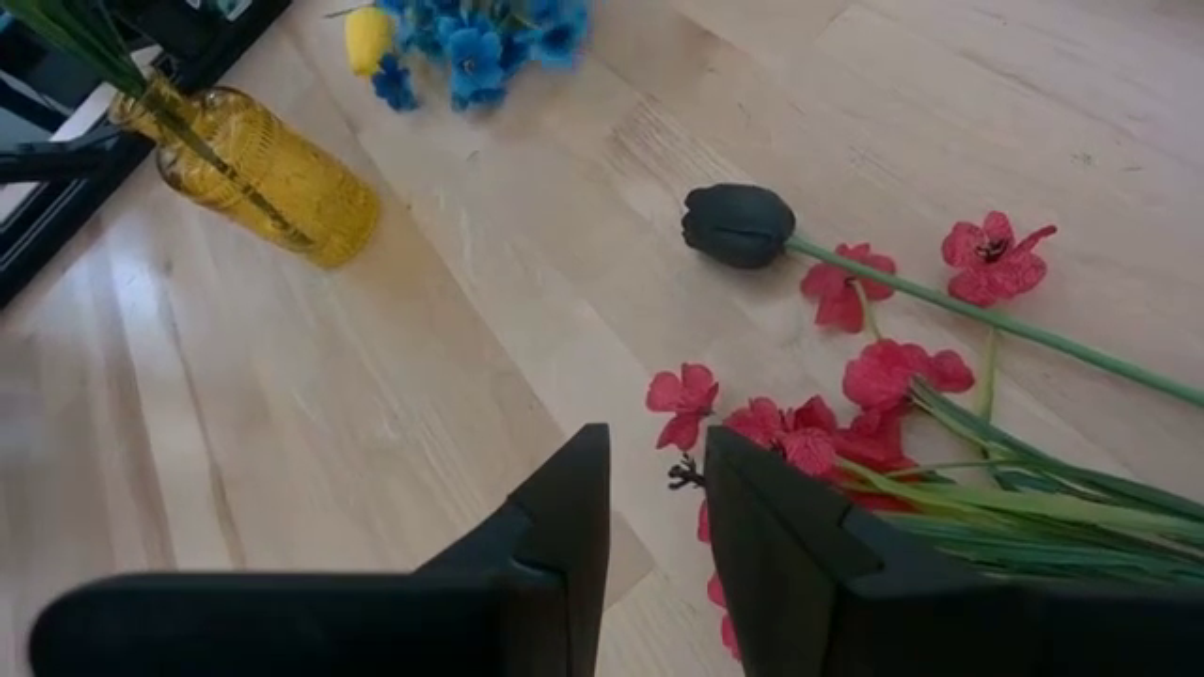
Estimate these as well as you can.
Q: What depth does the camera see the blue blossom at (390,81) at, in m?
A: Estimated at 0.397 metres.
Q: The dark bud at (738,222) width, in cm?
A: About 4.5 centimetres, judging by the image.
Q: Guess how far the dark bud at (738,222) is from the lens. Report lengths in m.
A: Roughly 0.242 metres from the viewpoint.
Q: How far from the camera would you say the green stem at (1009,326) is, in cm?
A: It's about 20.7 centimetres away.
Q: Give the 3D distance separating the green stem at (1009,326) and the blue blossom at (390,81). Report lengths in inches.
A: Looks like 14.9 inches.
